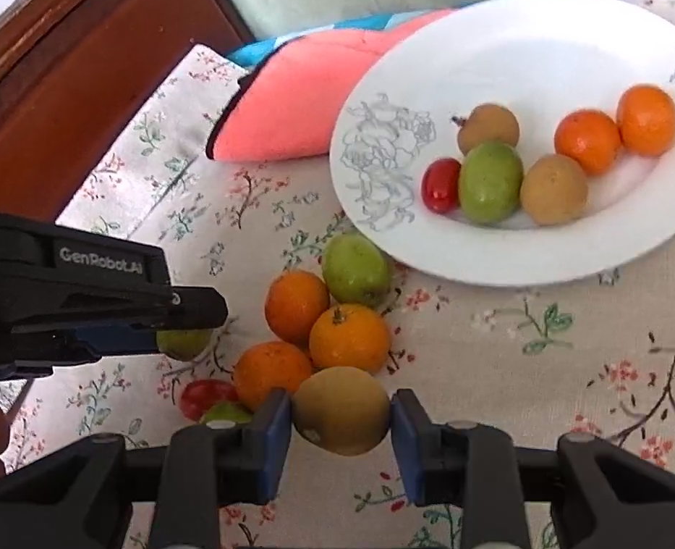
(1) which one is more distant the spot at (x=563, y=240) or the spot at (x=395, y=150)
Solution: The spot at (x=395, y=150).
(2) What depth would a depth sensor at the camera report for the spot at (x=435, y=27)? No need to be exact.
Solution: Roughly 31 cm.
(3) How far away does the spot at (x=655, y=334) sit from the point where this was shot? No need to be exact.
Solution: Roughly 17 cm.
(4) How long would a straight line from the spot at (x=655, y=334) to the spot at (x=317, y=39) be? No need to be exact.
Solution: Roughly 30 cm.
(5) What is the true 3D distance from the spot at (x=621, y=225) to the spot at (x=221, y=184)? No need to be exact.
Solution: Roughly 26 cm.
